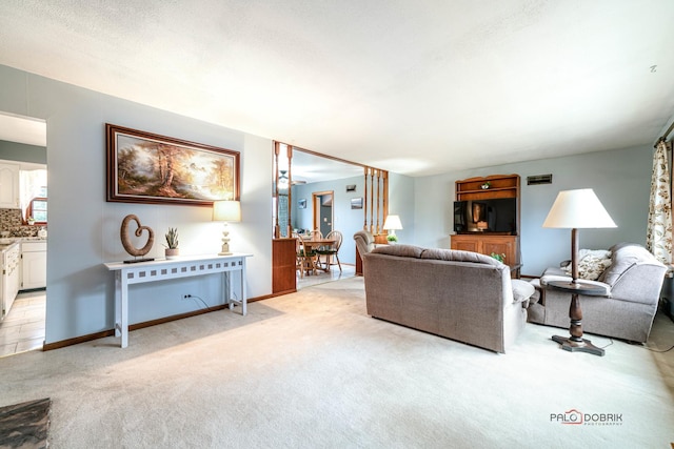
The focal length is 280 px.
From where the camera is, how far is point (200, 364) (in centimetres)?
216

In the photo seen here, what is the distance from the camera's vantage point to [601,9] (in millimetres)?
1604

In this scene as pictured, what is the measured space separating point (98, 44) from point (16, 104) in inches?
44.1

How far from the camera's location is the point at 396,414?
1.58 m

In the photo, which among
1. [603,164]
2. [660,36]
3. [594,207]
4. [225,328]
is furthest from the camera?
[603,164]

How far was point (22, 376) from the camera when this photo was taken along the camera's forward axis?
1997mm

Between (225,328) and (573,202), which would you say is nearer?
(573,202)

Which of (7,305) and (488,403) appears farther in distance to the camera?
(7,305)

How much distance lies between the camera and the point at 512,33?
1.80m

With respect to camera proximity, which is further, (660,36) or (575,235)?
(575,235)

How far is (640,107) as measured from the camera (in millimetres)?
3008

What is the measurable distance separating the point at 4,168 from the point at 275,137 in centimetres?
411

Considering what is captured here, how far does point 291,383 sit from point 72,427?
3.90 feet

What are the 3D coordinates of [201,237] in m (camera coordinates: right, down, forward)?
(-1.69, 0.16, 3.44)

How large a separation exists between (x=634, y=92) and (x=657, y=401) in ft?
8.86

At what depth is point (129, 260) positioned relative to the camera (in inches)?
110

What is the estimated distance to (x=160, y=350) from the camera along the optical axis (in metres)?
2.41

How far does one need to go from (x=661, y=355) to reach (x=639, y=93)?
2411 millimetres

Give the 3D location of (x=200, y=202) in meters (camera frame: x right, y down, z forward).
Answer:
(-1.68, -0.27, 3.40)

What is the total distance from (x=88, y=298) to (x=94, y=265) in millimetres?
312

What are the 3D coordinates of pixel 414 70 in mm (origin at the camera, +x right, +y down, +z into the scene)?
(636, -1264, 2264)

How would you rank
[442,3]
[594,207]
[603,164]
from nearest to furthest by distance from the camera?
1. [442,3]
2. [594,207]
3. [603,164]

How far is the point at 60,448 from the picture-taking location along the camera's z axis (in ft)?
4.44
